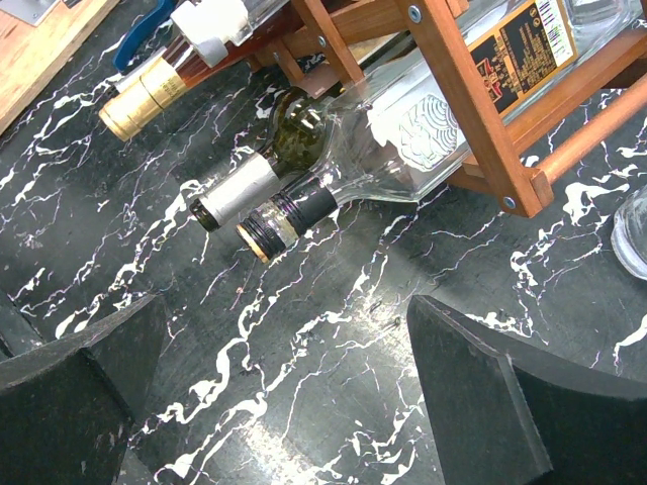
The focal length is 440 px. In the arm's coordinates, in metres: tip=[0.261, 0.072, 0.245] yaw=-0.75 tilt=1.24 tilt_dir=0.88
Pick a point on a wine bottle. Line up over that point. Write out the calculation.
Wine bottle: pixel (289, 154)
Where the gripper would land: (336, 367)
Offset right in the image: about -0.021 m
Offset up in the image: about 0.149 m
Image right, in the arm's axes = (cos(yaw), sin(yaw)) = (cos(-0.75), sin(-0.75)) = (0.732, -0.682)
Image up, in the arm's axes = (-sin(yaw), cos(yaw)) = (0.682, 0.732)
Move = offset right * image right + offset up * image up = -0.021 * (0.732, -0.682) + 0.149 * (0.682, 0.732) = (0.086, 0.123) m
Goal = tip + move = (0.261, 0.072) + (0.086, 0.123) = (0.347, 0.195) m
Distance to move = sqrt(0.086^2 + 0.123^2) = 0.150 m
Lined up before the move (within 0.02 m)? 0.150 >= 0.02, so no
